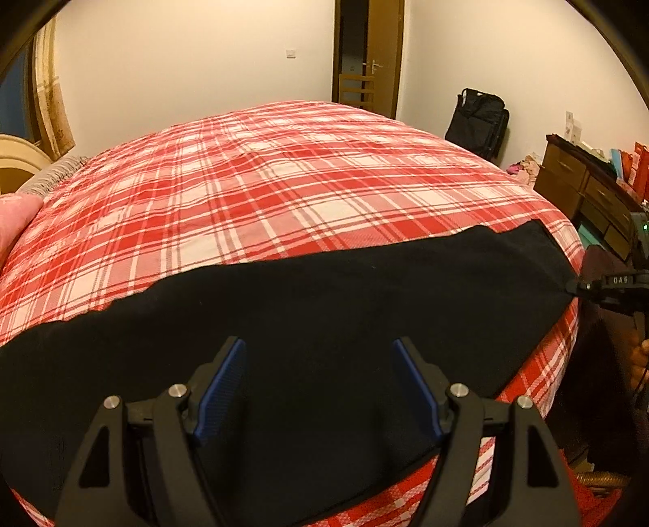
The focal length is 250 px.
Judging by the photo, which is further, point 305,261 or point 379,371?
point 305,261

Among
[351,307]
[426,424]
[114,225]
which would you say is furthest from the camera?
[114,225]

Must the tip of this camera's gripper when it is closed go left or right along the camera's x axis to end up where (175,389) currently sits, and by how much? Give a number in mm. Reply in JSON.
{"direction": "left", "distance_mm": 49}

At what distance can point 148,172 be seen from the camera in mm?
453

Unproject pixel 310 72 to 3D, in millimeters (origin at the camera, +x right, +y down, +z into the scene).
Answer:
(-63, -1976, 1798)

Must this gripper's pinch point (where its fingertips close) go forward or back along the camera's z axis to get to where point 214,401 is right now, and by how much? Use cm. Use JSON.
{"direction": "back", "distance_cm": 5.6}

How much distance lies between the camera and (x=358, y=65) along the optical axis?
188.1 centimetres

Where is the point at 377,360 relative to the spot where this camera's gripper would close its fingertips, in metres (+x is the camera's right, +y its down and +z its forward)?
(0.039, 0.020, 0.022)

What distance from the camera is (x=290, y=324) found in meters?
0.170

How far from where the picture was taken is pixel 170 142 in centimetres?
66.7

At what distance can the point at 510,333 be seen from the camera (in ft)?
0.528

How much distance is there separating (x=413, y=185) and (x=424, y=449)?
0.379 metres

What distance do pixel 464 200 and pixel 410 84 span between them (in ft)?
9.341

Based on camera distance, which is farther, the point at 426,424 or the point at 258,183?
the point at 258,183

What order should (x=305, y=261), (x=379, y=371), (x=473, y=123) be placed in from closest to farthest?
(x=379, y=371), (x=305, y=261), (x=473, y=123)

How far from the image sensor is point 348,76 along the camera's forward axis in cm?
178.7

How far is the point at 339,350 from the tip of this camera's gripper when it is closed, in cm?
3.4

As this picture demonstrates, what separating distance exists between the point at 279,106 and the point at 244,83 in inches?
38.83

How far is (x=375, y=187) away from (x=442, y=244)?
15.4 centimetres

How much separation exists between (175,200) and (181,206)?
0.036 m

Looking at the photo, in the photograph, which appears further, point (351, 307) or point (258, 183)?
point (258, 183)

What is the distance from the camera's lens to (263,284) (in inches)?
7.52

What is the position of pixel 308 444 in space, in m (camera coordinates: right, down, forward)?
(-0.005, 0.091, 0.113)

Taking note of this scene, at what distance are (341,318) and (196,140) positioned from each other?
30.18 inches

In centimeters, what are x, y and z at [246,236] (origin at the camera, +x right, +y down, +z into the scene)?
(-8.0, -4.6, 27.2)

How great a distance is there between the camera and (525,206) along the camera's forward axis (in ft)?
1.228

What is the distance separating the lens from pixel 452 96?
1.716 meters
